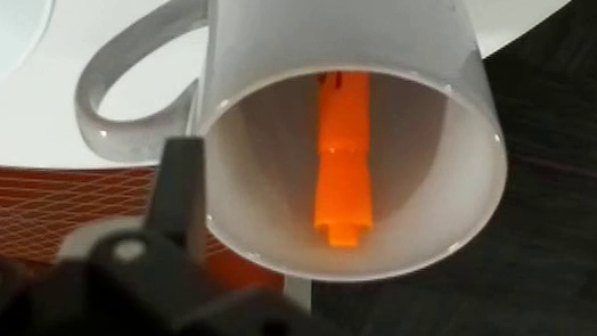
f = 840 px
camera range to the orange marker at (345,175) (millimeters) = 271
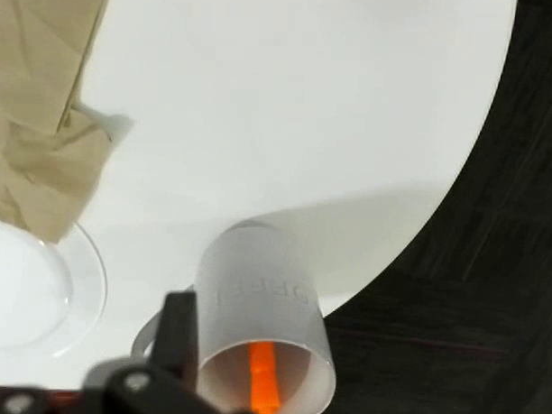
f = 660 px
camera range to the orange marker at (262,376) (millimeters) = 438
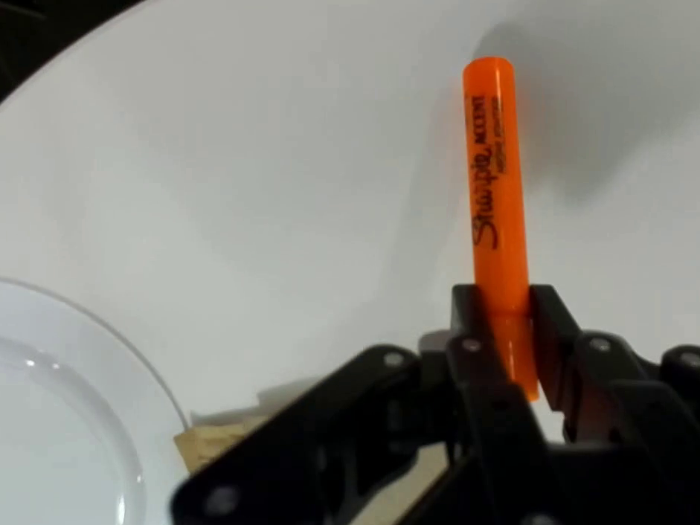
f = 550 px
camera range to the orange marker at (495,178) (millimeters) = 166
